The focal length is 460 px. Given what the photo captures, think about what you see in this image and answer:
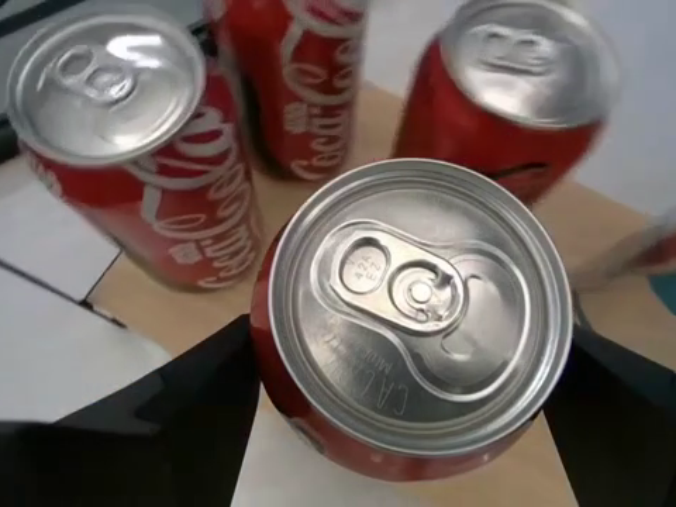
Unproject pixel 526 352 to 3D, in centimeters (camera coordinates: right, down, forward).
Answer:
(3.3, 1.8, 8.1)

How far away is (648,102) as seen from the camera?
35.0 centimetres

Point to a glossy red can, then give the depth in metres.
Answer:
(411, 304), 0.083 metres

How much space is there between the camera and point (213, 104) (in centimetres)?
13.4

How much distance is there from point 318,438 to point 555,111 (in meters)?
0.115

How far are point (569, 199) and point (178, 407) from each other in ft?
0.837

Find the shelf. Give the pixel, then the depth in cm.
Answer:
[196, 317], 22.4 cm

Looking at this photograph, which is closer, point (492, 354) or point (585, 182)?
point (492, 354)

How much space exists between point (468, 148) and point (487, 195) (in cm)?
5.9

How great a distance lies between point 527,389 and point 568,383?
1.2 cm

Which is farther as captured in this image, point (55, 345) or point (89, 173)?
point (55, 345)

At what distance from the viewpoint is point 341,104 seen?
0.201 metres

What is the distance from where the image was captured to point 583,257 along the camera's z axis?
24.9 centimetres

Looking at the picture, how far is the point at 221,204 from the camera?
0.156m

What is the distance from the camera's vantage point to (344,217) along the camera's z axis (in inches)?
3.52

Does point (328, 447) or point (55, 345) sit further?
point (55, 345)

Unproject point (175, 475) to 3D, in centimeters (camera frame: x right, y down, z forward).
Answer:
(-2.5, 3.4, 6.8)

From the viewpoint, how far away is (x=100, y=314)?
0.227 metres

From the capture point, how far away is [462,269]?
8.6 cm
